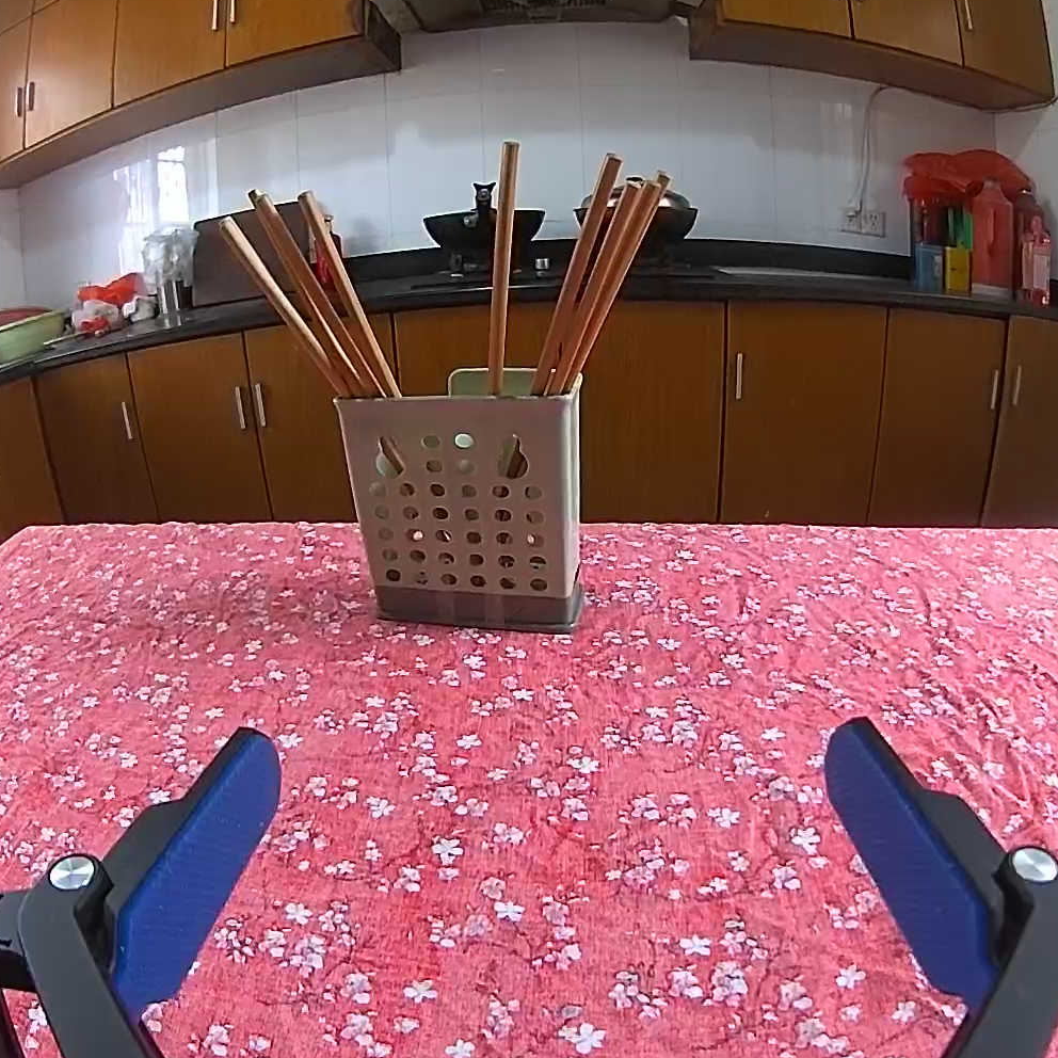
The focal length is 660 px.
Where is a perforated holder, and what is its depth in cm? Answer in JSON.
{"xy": [463, 485], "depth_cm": 34.8}
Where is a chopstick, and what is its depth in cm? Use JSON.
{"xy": [564, 331], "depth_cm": 29.1}
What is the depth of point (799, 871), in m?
0.216
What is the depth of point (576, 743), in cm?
29.2
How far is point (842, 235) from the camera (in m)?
1.741
